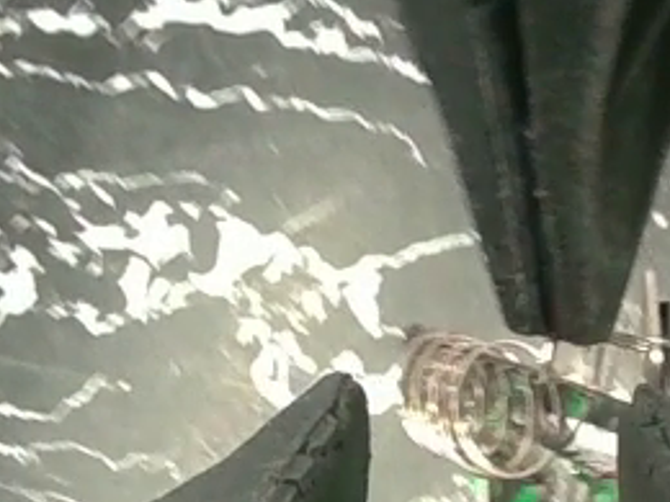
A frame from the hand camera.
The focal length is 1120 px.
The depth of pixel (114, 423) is 379 millimeters.
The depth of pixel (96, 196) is 425 millimeters.
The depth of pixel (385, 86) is 410 millimeters.
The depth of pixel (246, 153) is 414 millimeters.
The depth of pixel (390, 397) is 353 millimeters.
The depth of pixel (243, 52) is 437 millimeters.
